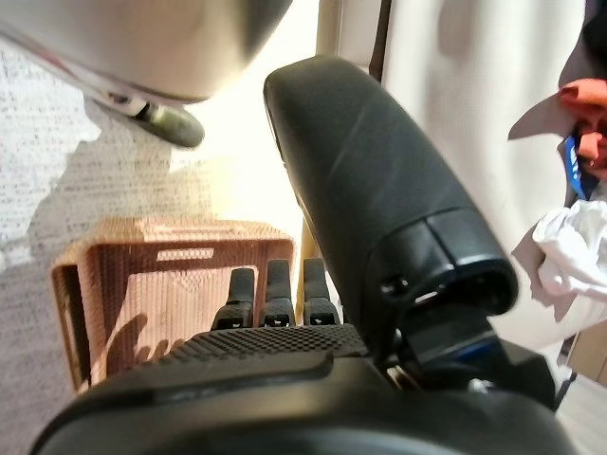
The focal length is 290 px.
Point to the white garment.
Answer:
[569, 246]

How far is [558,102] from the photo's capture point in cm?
37.4

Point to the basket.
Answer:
[142,285]
